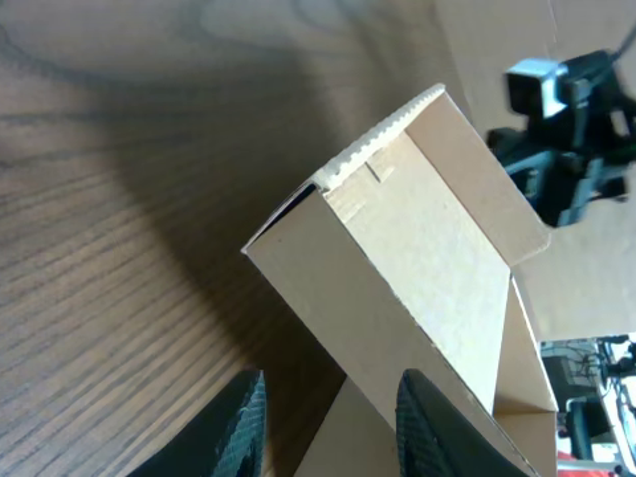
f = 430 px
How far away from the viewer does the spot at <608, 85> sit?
Estimated at 382 mm.
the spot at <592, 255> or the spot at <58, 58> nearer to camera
The spot at <58, 58>, I think.
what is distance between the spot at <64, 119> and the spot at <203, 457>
Best guess: 159 mm.
